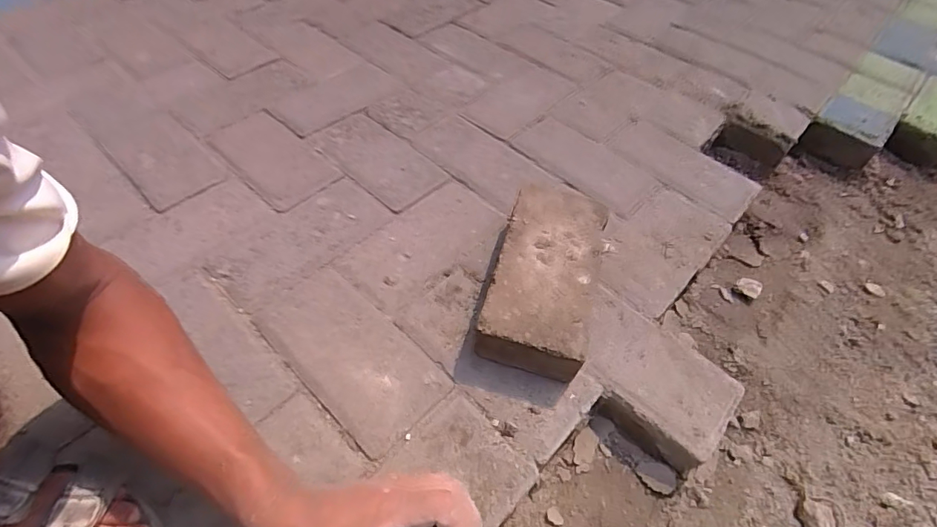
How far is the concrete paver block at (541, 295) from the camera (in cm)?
50.1
